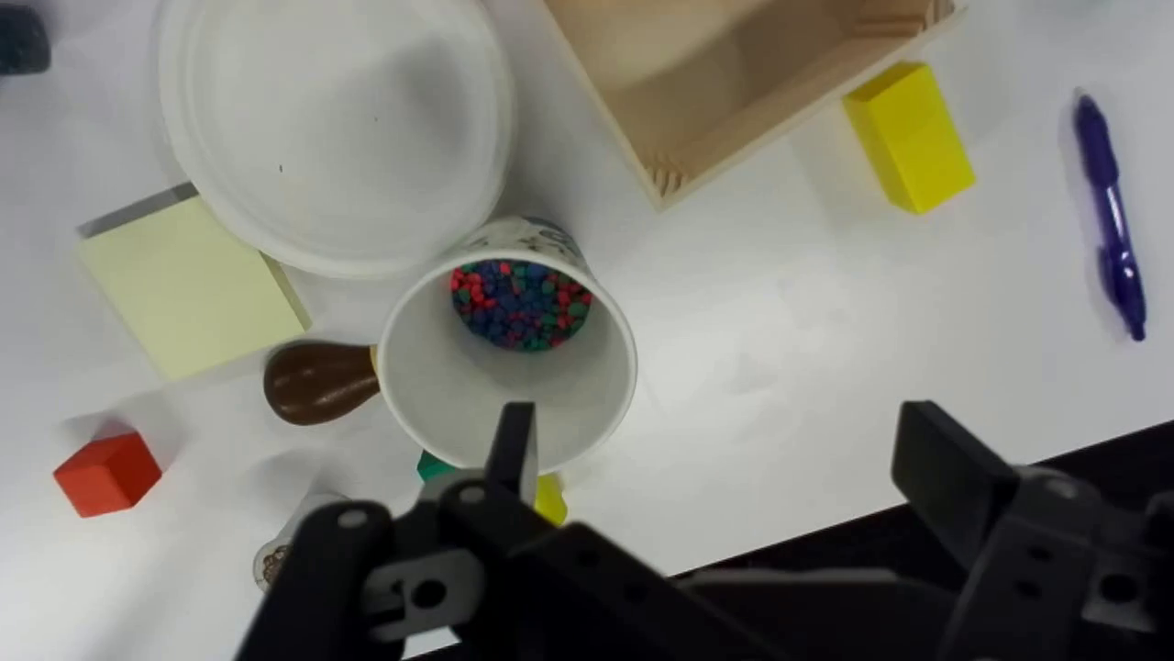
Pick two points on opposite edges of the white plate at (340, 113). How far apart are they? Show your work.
Real span ~ 14.4 cm
Edges: (170, 139), (513, 139)
Span in pixels = 513 - 170 = 343 px
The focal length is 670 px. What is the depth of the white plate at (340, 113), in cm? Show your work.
Depth = focal length * real span / span in pixels = 670 * 14.4 / 343 = 28.1 cm
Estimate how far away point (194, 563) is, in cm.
40.1
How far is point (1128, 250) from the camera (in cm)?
33.0
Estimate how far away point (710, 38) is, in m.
0.288
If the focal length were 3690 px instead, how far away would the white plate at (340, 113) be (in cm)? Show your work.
Depth = focal length * real span / span in pixels = 3690 * 14.4 / 343 = 154.9 cm
